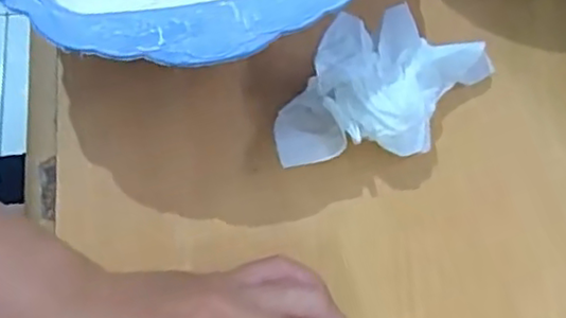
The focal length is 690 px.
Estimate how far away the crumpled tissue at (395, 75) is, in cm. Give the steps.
Edges: (282, 164), (484, 43)
Real span: about 10.9 cm
Span in the image = sqrt((484 - 282)^2 + (164 - 43)^2) = 235 px
Distance = focal length * real span / span in the image = 690 * 10.9 / 235 = 32.0 cm
